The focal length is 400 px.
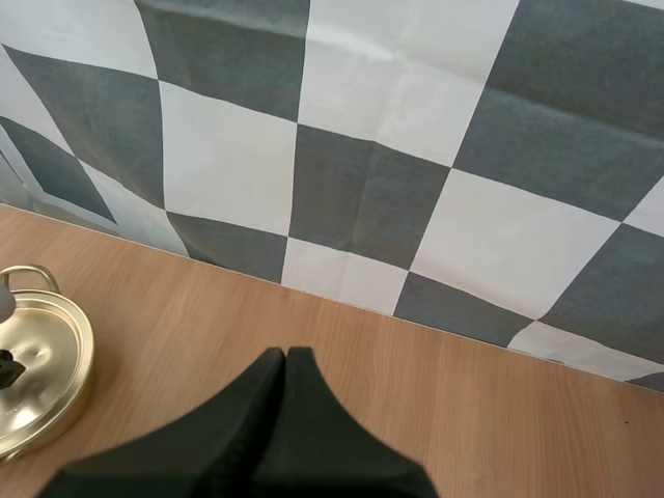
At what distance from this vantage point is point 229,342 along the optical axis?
0.501 m

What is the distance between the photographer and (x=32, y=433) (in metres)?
0.357

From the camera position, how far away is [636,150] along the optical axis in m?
0.314

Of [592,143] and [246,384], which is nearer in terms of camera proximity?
[246,384]

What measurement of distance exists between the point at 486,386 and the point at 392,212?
0.256m

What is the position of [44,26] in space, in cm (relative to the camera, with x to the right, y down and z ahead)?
(-28.8, -22.5, 39.6)

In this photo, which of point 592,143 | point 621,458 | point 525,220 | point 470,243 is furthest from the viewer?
point 621,458

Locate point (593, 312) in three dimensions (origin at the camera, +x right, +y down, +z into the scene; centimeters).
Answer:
(28.3, 6.5, 43.5)

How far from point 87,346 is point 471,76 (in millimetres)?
444

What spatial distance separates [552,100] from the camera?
310 millimetres

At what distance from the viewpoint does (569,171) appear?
1.126 ft

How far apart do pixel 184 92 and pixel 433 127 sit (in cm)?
25.5

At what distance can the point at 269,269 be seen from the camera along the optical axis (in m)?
0.551

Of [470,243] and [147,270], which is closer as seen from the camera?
[470,243]

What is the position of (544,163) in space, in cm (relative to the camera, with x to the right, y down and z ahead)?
(18.2, -7.8, 34.6)

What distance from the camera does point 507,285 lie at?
45.3 cm

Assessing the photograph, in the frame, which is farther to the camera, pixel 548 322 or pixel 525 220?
pixel 548 322

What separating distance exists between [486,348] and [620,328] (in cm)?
15.5

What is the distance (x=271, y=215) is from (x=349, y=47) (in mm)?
220

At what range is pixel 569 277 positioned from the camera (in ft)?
1.359

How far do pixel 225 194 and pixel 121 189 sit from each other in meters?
0.167

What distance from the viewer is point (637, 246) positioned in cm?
36.5

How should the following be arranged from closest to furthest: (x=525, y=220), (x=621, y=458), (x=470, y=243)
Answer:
(x=525, y=220)
(x=470, y=243)
(x=621, y=458)
